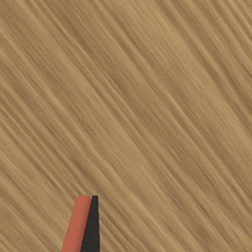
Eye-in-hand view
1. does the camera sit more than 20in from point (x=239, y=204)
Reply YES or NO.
NO
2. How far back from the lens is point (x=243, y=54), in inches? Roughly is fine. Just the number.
9
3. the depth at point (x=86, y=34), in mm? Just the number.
241
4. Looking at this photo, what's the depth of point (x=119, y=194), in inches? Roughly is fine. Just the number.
11
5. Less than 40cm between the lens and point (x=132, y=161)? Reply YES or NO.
YES
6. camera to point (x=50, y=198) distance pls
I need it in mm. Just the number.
276
